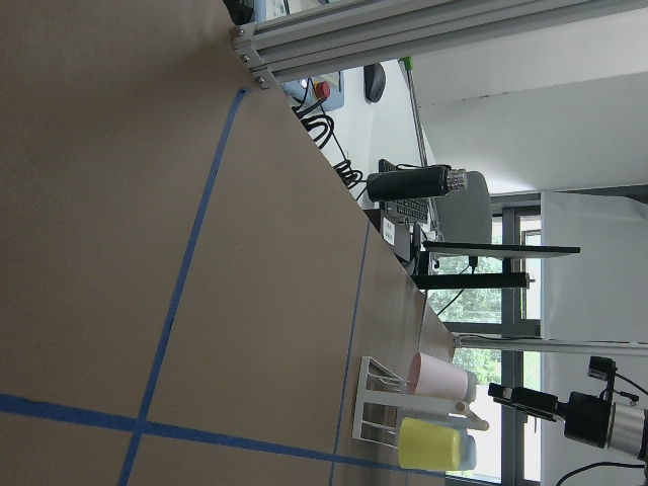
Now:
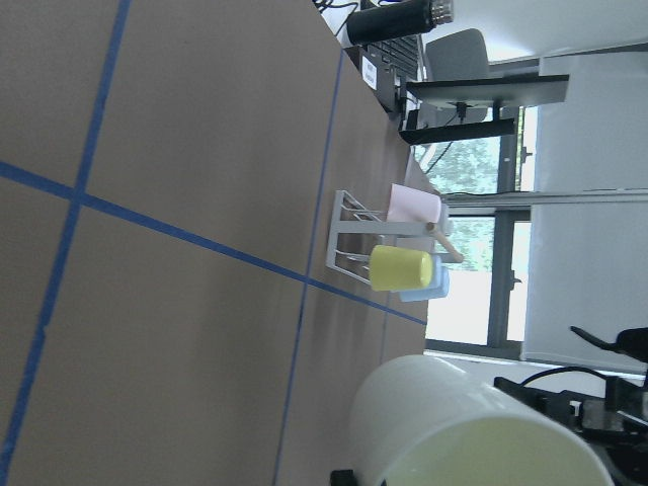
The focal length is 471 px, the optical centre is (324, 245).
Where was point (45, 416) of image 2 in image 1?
out of view
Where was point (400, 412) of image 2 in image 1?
out of view
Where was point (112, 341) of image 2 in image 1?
out of view
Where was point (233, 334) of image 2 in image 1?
out of view
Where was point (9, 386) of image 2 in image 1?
out of view
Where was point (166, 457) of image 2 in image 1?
out of view
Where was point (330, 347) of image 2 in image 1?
out of view
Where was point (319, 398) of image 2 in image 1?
out of view
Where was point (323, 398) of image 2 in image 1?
out of view
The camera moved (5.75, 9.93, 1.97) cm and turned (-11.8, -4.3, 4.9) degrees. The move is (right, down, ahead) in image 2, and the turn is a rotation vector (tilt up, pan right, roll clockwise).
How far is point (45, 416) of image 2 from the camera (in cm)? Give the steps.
Same point in image 1: out of view, so can't triangulate
Depth ≈ 32.9 cm
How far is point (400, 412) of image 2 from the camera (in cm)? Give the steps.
Same point in image 1: out of view, so can't triangulate
Depth ≈ 17.4 cm
